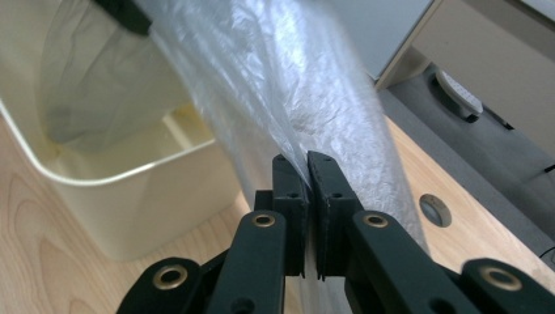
depth of the bin seen at <131, 202>	0.15 m.
pixel <491, 88> camera distance	1.21 m.
distance from camera to pixel <473, 77>	1.25 m.
sensor-to-pixel <268, 219> distance	0.07 m.
pixel <20, 226> distance from viewpoint	0.23 m.
pixel <347, 18> camera range	1.55 m.
straight-line distance the bin seen at <131, 202> to pixel <20, 226>	0.15 m.
